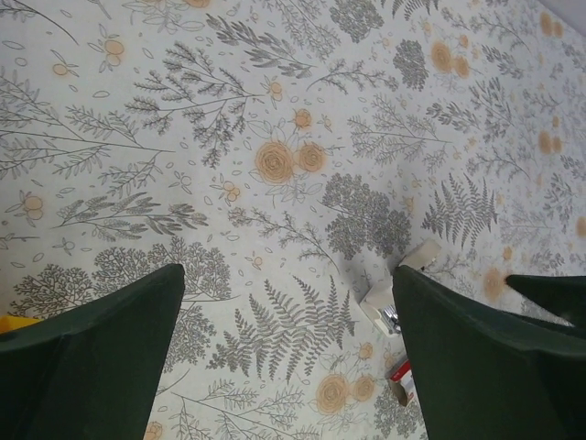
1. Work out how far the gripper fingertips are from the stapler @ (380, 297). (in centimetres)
Roughly 22.3 centimetres.
